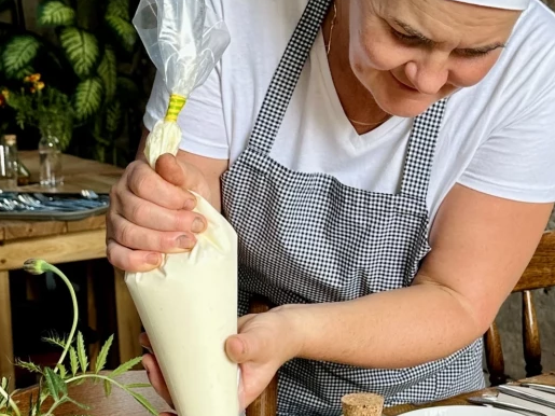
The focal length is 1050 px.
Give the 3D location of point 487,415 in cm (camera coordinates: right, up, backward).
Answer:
(27, -26, -132)

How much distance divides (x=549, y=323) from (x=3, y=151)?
195 centimetres

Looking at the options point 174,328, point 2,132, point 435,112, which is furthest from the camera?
point 2,132

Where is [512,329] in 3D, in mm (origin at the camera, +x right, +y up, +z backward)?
(707, -365, -3137)

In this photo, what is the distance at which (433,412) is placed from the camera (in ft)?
4.37

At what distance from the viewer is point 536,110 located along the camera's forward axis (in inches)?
59.7

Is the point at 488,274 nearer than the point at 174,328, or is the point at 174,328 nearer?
the point at 174,328

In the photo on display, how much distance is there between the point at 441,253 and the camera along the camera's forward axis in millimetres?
1460

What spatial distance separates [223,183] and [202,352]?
0.68 metres

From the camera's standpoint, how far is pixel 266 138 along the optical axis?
1600 mm

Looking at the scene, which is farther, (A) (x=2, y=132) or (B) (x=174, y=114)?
(A) (x=2, y=132)

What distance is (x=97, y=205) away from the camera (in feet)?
10.1

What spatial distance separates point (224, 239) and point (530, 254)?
0.70m

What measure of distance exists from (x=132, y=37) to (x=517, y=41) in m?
4.15

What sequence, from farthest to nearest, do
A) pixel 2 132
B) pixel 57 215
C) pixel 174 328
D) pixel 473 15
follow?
pixel 2 132
pixel 57 215
pixel 473 15
pixel 174 328

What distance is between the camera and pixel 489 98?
154 cm

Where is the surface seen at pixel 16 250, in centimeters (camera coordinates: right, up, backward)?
(-73, -12, -295)

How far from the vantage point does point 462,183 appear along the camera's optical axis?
5.01 ft

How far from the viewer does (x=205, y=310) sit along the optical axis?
95 cm

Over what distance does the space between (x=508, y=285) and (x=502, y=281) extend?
0.07 feet

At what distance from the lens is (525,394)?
1504mm

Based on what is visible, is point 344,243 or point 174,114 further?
point 344,243

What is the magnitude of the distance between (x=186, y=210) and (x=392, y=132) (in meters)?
0.65
